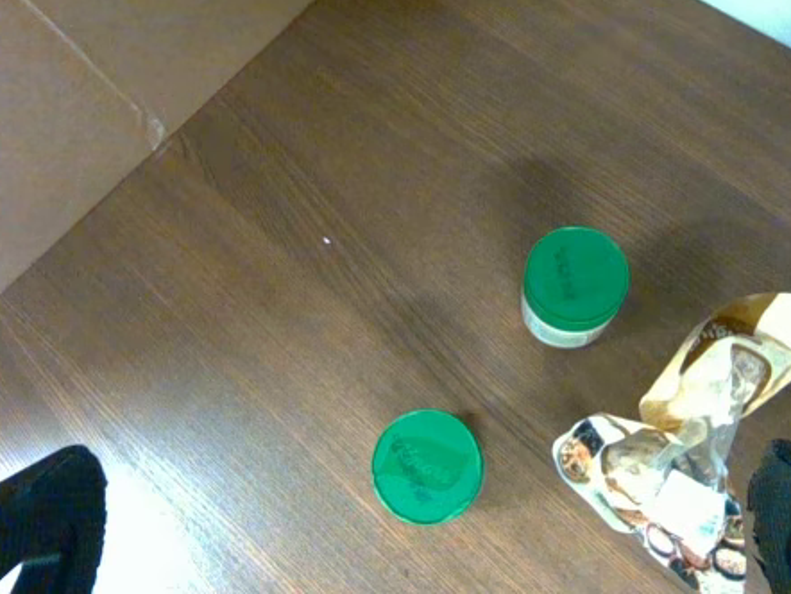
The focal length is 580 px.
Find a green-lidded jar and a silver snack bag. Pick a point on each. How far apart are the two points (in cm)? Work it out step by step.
Green-lidded jar: at (426, 469), depth ≈ 34.2 cm
Silver snack bag: at (648, 485), depth ≈ 35.3 cm
Gap in the image plane ≈ 13.5 cm
Depth gap = 35.3 - 34.2 = 1.1 cm
Distance = √(gap in the image plane² + depth gap²) = √(13.5² + 1.1²) = 13.5 cm
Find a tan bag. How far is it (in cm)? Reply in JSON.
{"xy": [747, 353], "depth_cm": 37.5}
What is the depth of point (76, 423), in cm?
45.7
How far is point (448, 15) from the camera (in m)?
0.561
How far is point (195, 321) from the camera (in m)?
0.477
